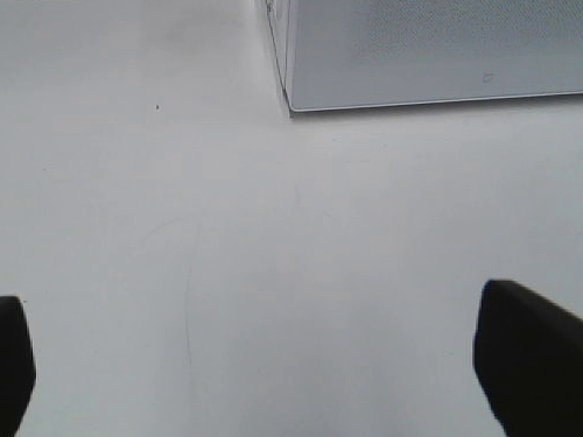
planar fingertip move to the microwave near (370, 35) (centimetres) = right 9.8; up 4.5
the microwave forward offset from the jaw tips along the approach axis (centimetres) = 38.8
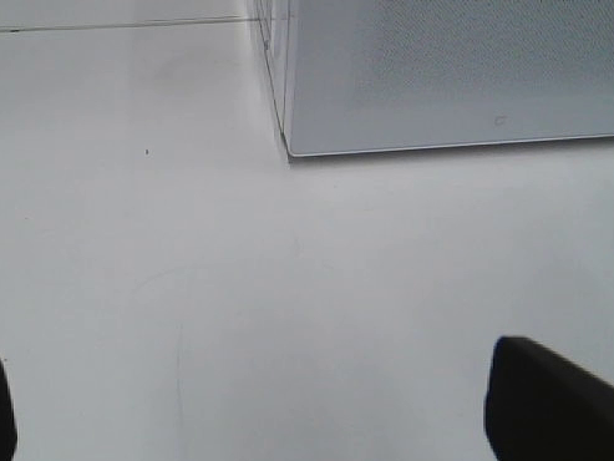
planar fingertip move to the microwave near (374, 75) (centimetres) = right 9.9; up 4.5
the microwave forward offset from the jaw tips along the approach axis (centimetres) = 38.8
